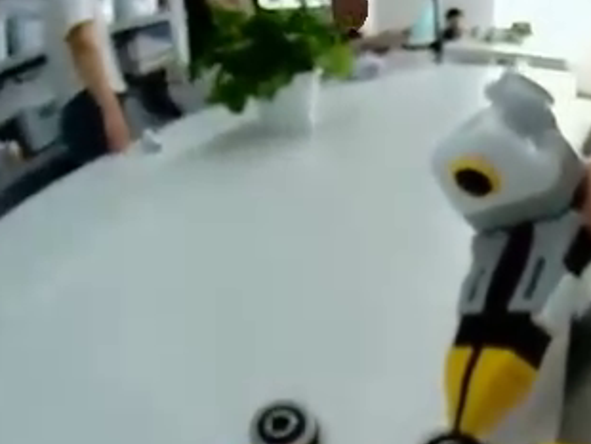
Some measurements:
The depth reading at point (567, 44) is 3588 mm.
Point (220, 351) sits 321 mm from the camera.
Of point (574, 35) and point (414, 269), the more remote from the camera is point (574, 35).
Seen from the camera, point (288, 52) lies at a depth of 763 mm.
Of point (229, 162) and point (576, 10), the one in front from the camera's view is point (229, 162).
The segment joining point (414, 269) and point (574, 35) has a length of 4841 mm.
